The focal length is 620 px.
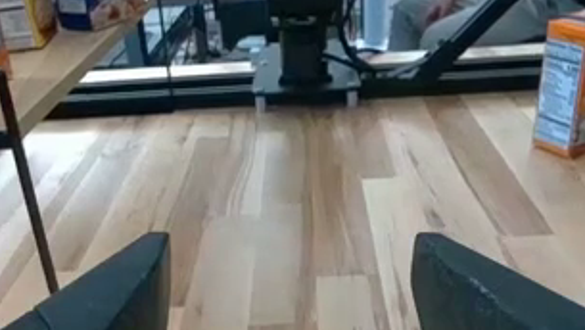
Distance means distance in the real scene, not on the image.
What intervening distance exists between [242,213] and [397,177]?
14.8cm

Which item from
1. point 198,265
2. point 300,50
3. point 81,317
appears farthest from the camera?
point 300,50

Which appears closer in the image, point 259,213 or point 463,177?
point 259,213

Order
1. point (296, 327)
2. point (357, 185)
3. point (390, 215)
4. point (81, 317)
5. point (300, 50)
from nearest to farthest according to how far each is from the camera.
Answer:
point (81, 317)
point (296, 327)
point (390, 215)
point (357, 185)
point (300, 50)

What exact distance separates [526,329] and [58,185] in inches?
22.66

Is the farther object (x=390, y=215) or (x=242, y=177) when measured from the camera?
(x=242, y=177)

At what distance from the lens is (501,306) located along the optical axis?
7.9cm

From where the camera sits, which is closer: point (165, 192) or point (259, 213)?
point (259, 213)

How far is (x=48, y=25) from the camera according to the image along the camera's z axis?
50.1 centimetres

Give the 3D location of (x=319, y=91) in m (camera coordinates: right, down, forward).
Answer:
(0.029, -0.086, 0.726)

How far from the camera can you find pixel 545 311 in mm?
78

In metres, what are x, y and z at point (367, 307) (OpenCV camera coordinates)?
(0.047, 0.092, 0.407)

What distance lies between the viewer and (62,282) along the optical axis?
1.457 feet

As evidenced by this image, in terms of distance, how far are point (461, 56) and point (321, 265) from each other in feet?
1.467

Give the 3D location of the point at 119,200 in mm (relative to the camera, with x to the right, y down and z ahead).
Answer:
(-157, 32, 554)

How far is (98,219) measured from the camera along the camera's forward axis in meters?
0.527

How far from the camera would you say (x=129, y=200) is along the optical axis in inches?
21.79

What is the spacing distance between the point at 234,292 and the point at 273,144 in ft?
0.806

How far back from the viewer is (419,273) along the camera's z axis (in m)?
0.106

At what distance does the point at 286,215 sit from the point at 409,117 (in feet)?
0.782

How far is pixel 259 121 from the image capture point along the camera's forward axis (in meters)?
0.711

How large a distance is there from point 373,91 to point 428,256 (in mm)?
663

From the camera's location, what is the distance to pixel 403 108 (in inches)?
28.42
